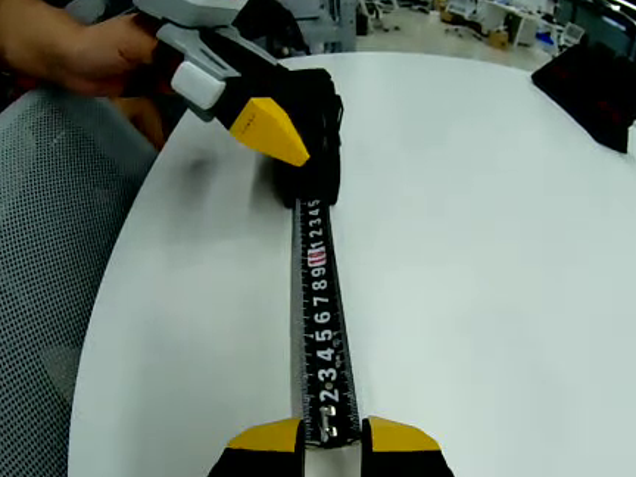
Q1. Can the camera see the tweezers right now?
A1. No.

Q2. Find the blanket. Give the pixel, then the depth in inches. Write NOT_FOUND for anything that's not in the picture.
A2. NOT_FOUND

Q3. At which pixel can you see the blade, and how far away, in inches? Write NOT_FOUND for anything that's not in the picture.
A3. <318, 301>, 6 inches

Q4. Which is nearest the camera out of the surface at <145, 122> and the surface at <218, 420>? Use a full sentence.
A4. Checking the surface at <145, 122> against the surface at <218, 420>, the one with less depth is the surface at <218, 420>.

